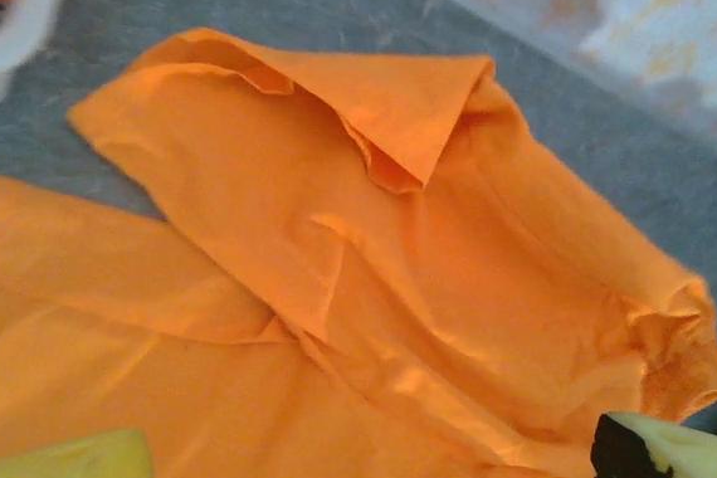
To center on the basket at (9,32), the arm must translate left.
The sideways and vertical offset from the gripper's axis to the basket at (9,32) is 14.7 cm left and 6.7 cm up.
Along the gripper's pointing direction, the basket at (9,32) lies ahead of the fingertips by 14.7 cm.
